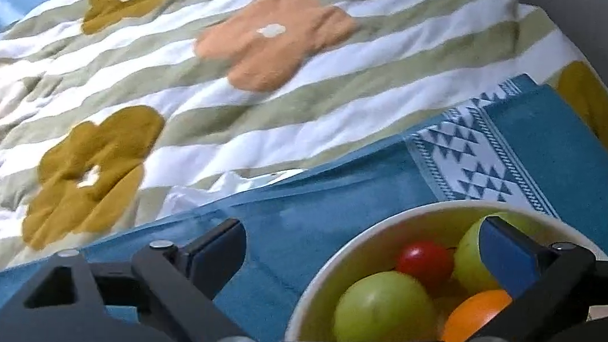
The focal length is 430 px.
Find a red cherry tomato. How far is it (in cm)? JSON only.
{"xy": [428, 261], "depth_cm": 22.8}
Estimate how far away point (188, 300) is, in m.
0.07
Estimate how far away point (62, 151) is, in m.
0.60
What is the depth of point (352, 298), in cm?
20.2
